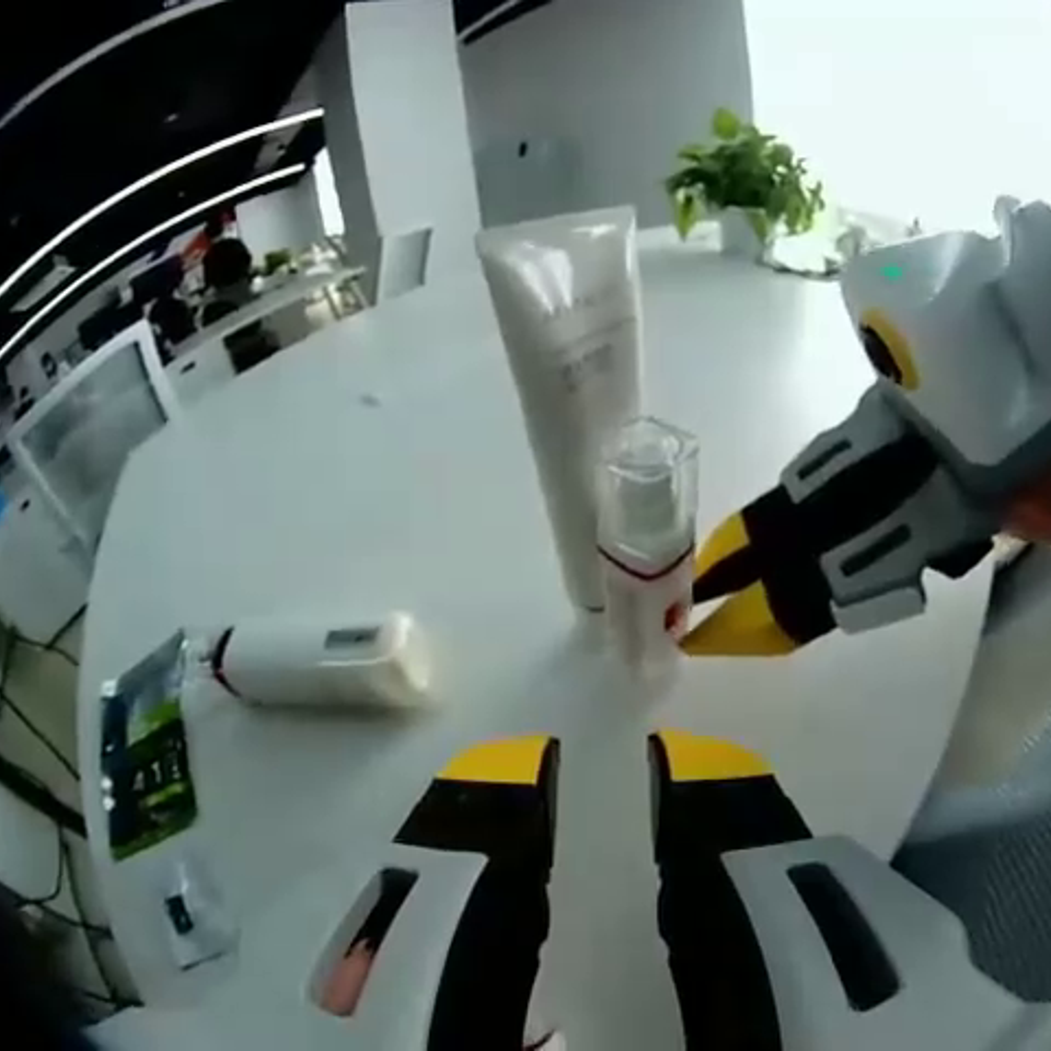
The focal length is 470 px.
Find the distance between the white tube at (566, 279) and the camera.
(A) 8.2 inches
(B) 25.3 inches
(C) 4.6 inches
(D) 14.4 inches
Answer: C
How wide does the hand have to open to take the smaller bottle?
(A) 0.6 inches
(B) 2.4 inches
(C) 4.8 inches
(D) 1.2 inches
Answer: D
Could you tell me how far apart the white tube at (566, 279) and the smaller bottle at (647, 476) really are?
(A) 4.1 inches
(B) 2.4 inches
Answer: B
